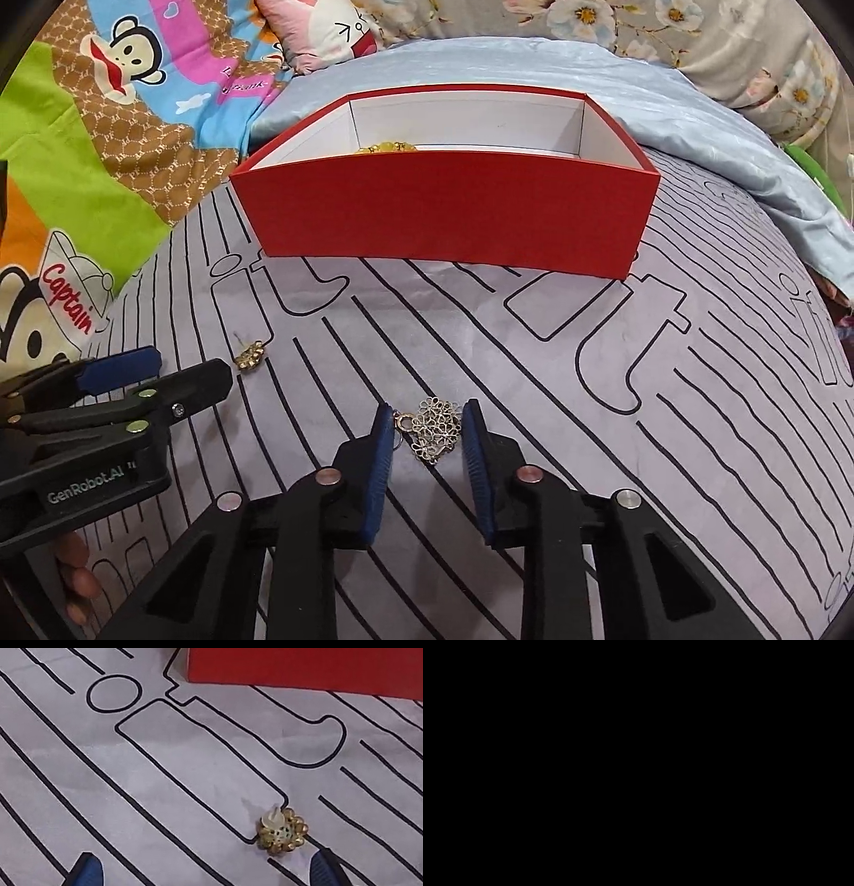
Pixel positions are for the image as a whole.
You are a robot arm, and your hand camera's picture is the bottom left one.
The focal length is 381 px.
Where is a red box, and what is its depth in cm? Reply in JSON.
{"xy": [358, 650], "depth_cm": 16.3}
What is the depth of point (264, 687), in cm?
18.6
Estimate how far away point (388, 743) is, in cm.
17.4
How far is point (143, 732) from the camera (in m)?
0.16
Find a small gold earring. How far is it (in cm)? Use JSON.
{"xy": [280, 836], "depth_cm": 14.2}
